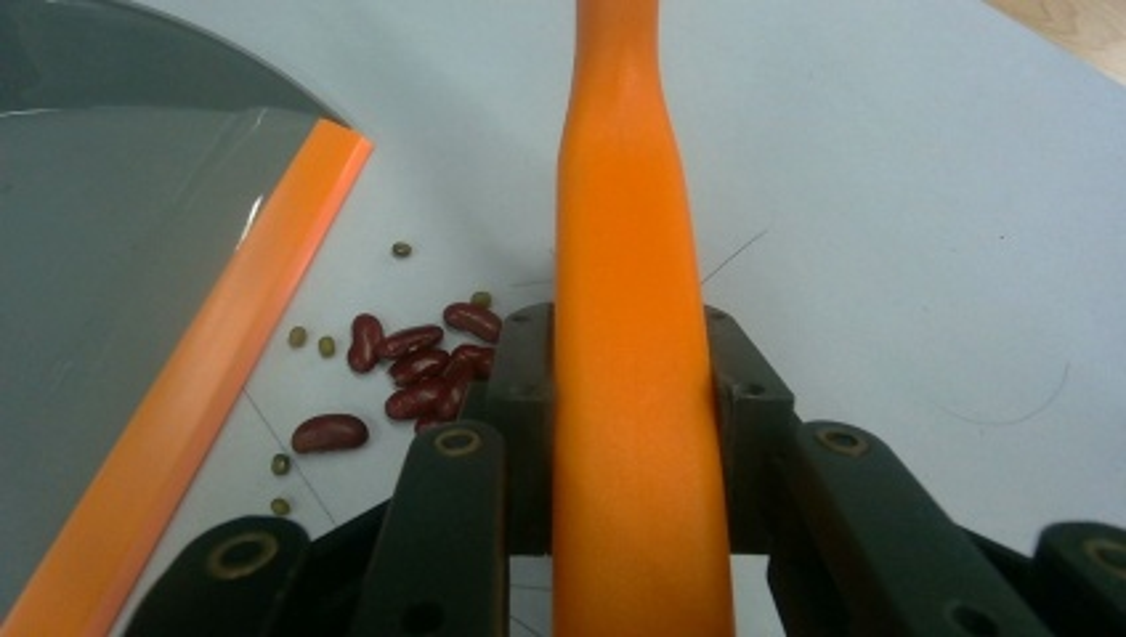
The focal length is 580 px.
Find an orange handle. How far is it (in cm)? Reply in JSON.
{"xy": [638, 542], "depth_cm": 7.1}
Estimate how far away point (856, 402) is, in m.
0.154
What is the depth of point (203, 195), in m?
0.169
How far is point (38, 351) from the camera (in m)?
0.147
